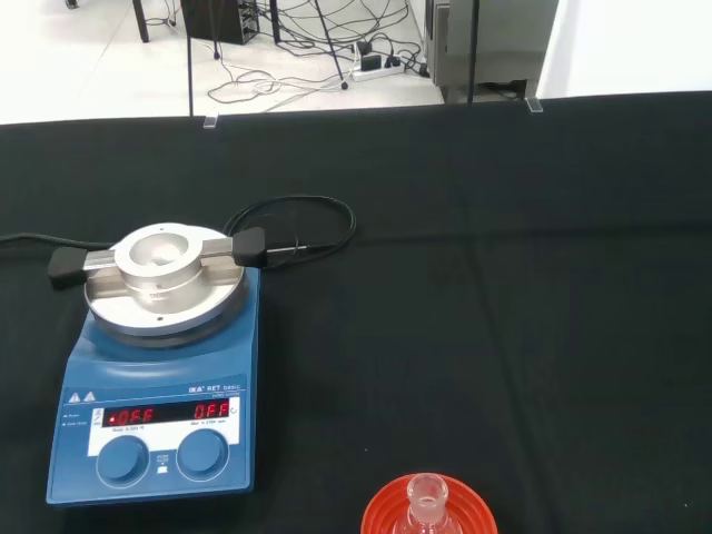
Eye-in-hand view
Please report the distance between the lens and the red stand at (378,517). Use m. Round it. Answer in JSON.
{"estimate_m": 0.49}

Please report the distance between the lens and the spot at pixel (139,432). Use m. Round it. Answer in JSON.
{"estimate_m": 0.55}

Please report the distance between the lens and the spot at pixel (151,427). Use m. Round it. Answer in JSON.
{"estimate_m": 0.55}

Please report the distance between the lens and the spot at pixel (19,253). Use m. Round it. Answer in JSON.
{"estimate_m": 0.79}

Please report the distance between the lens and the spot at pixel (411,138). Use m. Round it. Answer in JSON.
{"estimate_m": 0.98}

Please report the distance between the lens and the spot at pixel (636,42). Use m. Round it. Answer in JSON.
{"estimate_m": 1.81}

